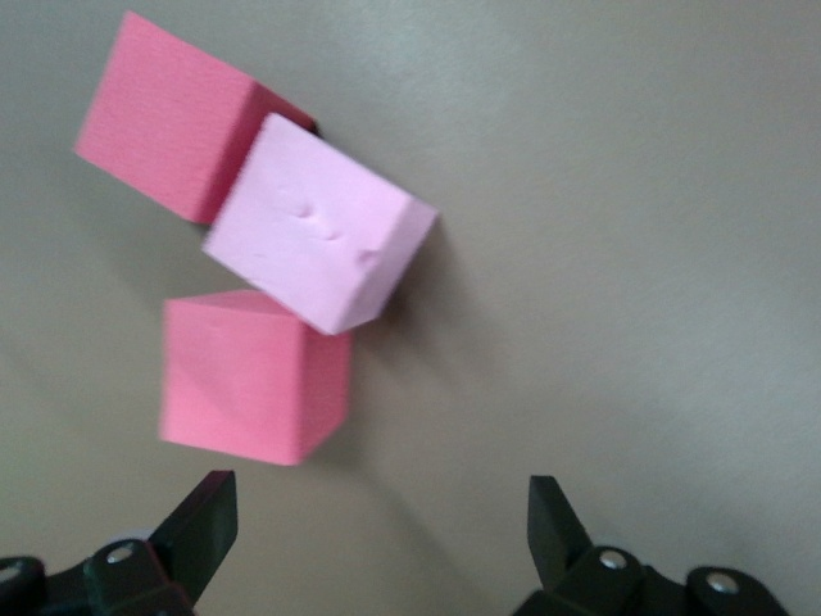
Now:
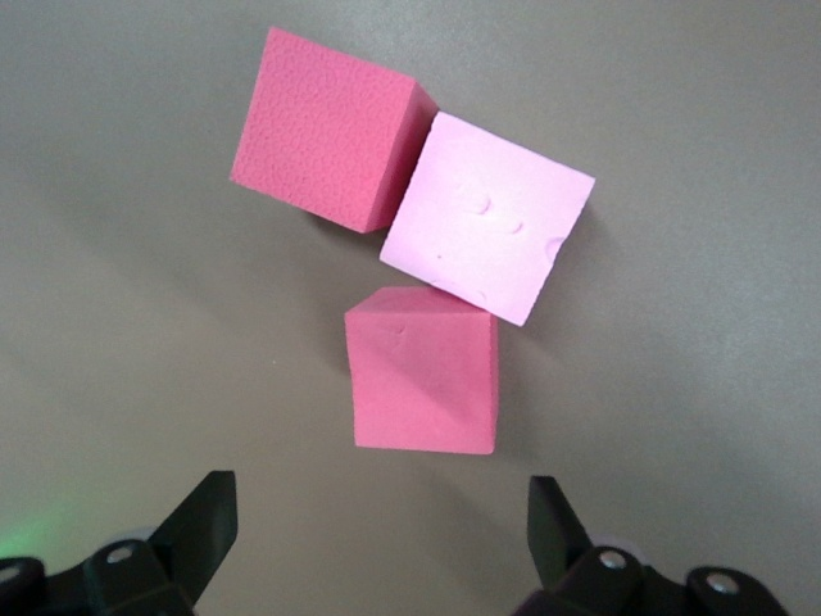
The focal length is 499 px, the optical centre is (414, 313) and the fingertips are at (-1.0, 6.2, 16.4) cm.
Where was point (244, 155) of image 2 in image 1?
[90, 130]
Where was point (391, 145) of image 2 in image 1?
[225, 139]
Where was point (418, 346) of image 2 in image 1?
[232, 343]
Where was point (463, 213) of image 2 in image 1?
[284, 215]
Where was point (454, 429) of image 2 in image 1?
[257, 433]
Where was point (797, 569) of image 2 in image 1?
out of view
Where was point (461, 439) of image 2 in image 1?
[261, 445]
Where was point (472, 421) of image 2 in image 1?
[274, 428]
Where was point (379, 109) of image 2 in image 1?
[217, 103]
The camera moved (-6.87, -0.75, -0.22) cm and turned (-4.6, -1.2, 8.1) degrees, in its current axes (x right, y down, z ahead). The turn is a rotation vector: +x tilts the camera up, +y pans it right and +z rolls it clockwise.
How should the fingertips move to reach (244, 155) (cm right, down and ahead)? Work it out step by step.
Same point in image 1: (90, 130)
Lens distortion: small
With the camera's turn undone = (90, 130) rotated by (4.6, 1.2, -8.1) degrees = (70, 134)
Disparity in x = 70 - 244 = -174 px
Pixels from centre = 70 - 414 = -344 px
Depth = (focal length * move right - pixels from centre * move ahead) / disparity = (499 * (-6.87) - (-344) * (-0.22)) / (-174) = (-3428.13 - 75.68) / (-174) = -3503.81 / (-174) = 20.1 cm
Right of the camera = (x - centre x) * depth / focal length = (244 - 414) * 20.1 / 499 = -6.8 cm
Down from the camera = (y - centre y) * depth / focal length = (155 - 313) * 20.1 / 499 = -6.4 cm
Offset = (right, down, depth) - fingertips = (-6.8, -6.4, 20.1) - (-1.0, 6.2, 16.4) = (-5.8, -12.6, 3.7) cm
If I closed now, would that point be between the fingertips? no
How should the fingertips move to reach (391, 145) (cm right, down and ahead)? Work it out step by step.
Same point in image 1: (225, 139)
Lens distortion: small
With the camera's turn undone = (225, 139) rotated by (4.6, 1.2, -8.1) degrees = (206, 123)
Disparity in x = 206 - 391 = -185 px
Pixels from centre = 206 - 414 = -208 px
Depth = (focal length * move right - pixels from centre * move ahead) / disparity = (499 * (-6.87) - (-208) * (-0.22)) / (-185) = (-3428.13 - 45.76) / (-185) = -3473.89 / (-185) = 18.8 cm
Right of the camera = (x - centre x) * depth / focal length = (391 - 414) * 18.8 / 499 = -0.9 cm
Down from the camera = (y - centre y) * depth / focal length = (145 - 313) * 18.8 / 499 = -6.3 cm
Offset = (right, down, depth) - fingertips = (-0.9, -6.3, 18.8) - (-1.0, 6.2, 16.4) = (0.1, -12.5, 2.4) cm
If I closed now, would that point be between the fingertips? no
